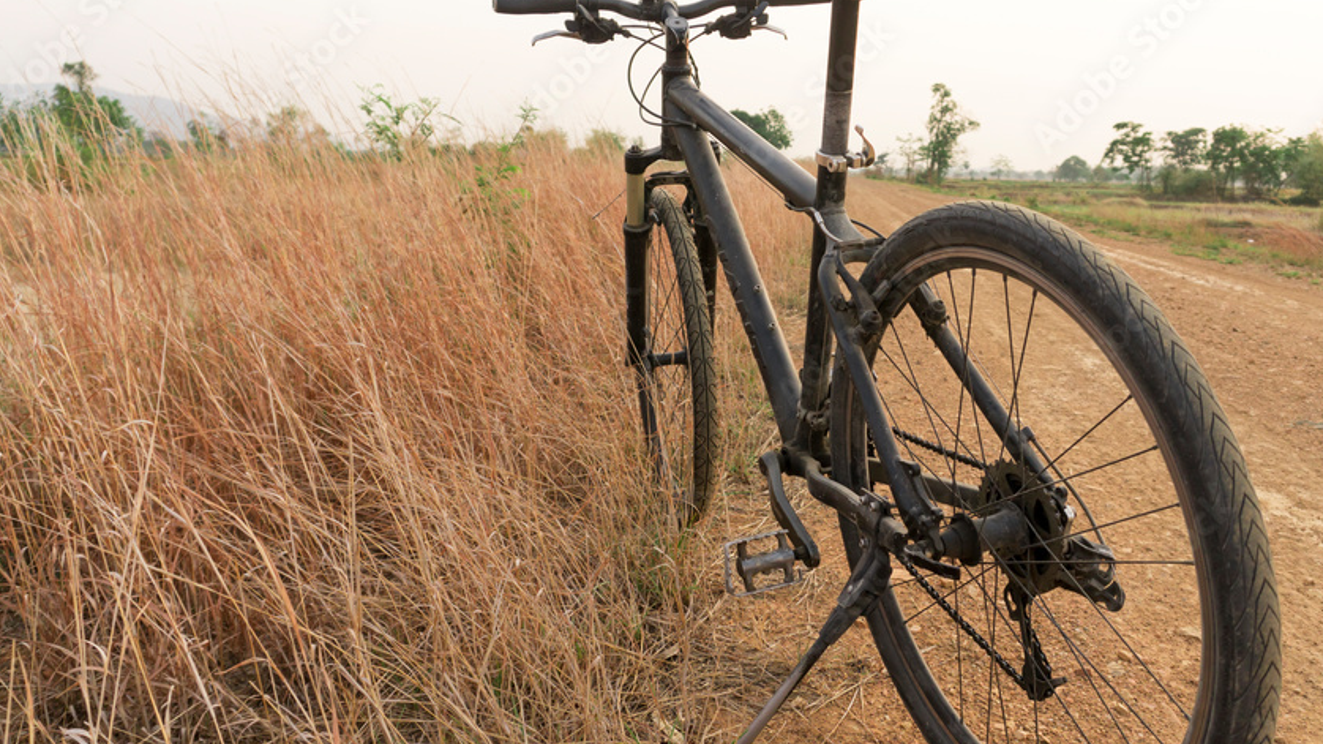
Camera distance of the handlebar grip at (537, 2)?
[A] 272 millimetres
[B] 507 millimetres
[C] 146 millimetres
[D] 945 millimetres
D
